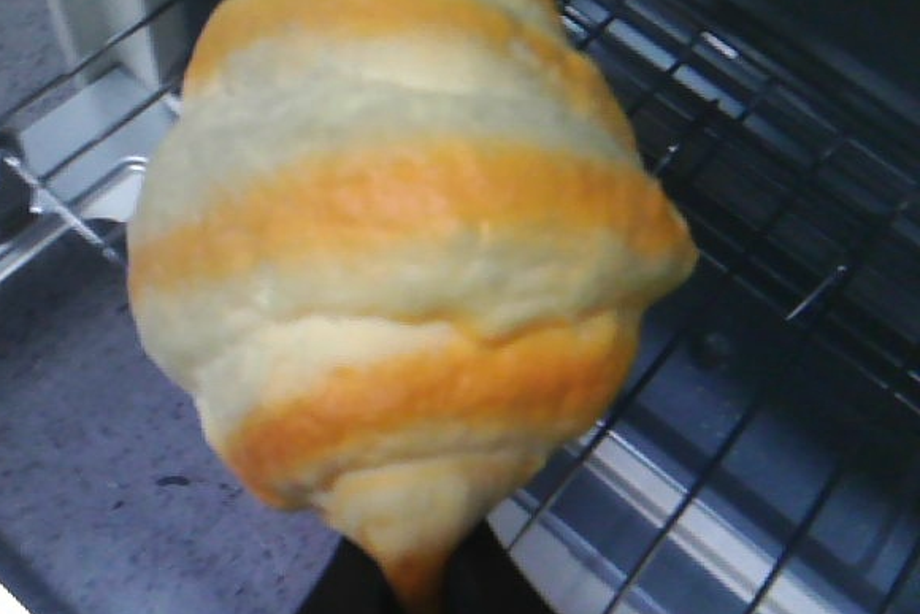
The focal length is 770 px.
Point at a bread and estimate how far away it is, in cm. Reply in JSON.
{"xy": [406, 240], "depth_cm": 10.0}
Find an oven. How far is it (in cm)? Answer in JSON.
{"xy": [720, 541], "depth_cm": 20.9}
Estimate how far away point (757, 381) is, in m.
0.236
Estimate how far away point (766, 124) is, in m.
0.276
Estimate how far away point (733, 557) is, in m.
0.207
